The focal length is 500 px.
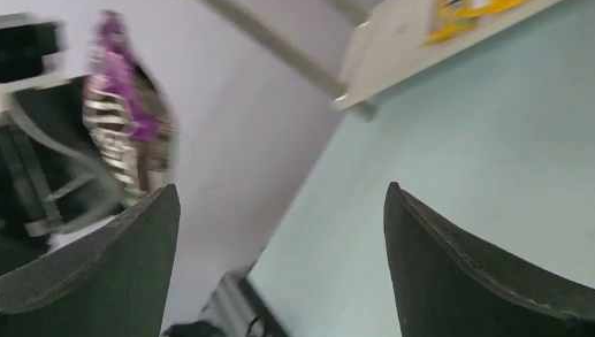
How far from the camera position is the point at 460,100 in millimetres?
631

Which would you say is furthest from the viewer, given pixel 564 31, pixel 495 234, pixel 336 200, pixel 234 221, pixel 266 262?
pixel 234 221

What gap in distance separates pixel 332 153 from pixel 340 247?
19.9cm

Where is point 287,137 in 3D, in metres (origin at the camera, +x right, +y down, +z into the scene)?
(-0.020, -0.058, 0.915)

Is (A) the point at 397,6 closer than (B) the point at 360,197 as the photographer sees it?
No

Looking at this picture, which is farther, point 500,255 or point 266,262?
point 266,262

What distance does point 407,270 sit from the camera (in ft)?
0.401

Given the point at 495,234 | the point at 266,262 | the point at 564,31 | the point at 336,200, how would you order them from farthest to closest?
the point at 266,262, the point at 336,200, the point at 564,31, the point at 495,234

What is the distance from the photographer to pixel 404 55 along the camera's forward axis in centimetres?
66.5

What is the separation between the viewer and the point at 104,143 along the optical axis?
26.9 cm

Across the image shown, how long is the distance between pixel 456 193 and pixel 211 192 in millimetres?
463

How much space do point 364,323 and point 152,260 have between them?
49.3 centimetres

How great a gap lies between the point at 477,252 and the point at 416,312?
0.027m

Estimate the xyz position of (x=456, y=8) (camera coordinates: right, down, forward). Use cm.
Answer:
(19.0, -19.1, 58.7)

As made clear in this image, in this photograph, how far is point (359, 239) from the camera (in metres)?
0.656

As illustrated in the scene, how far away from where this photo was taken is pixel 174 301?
90.1 centimetres

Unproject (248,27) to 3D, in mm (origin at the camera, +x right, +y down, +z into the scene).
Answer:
(-69, -196, 677)

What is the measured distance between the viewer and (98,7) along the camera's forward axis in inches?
29.49

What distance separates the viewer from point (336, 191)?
0.764m

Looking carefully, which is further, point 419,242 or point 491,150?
point 491,150

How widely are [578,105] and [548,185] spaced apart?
89 mm

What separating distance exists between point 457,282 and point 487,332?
0.043 ft

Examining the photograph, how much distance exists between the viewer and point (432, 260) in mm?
103
